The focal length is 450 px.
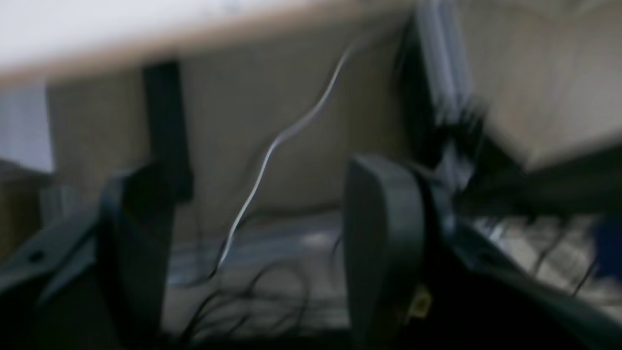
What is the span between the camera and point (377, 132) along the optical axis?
870mm

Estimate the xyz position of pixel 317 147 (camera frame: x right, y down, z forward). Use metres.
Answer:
(0.010, -0.050, 0.878)

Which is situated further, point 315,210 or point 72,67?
point 315,210

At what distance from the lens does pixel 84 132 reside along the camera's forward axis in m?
0.89

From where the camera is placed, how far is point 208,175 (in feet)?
2.96

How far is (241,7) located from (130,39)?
0.147 feet

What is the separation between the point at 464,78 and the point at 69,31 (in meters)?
0.74

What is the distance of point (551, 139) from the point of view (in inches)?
31.15

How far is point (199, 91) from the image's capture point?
0.93 meters

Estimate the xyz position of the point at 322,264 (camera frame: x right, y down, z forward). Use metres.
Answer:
(0.021, 0.174, 0.874)

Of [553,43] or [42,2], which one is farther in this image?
[553,43]

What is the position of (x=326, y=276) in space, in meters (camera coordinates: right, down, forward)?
(0.029, 0.200, 0.878)

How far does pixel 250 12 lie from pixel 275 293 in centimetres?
78.2

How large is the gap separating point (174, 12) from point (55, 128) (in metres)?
0.86

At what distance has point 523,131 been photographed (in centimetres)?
79.6

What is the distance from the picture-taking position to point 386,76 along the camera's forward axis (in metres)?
0.89

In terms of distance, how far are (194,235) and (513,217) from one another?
60.2cm

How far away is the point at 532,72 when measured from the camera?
80.6 cm

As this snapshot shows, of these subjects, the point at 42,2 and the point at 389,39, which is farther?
the point at 389,39

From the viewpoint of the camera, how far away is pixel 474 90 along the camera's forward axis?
0.82 m

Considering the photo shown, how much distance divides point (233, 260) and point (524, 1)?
0.69 metres
